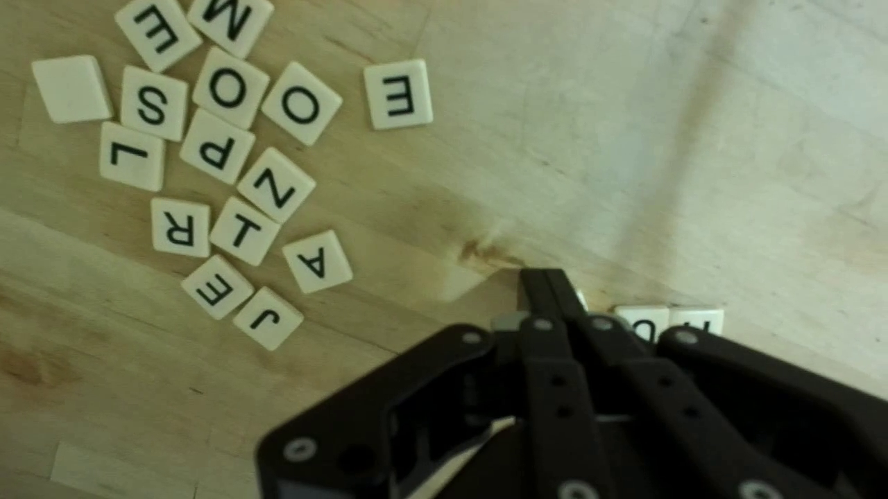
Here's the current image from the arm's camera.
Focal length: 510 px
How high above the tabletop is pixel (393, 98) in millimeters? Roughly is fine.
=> 0 mm
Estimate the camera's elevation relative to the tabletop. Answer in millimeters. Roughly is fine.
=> 164 mm
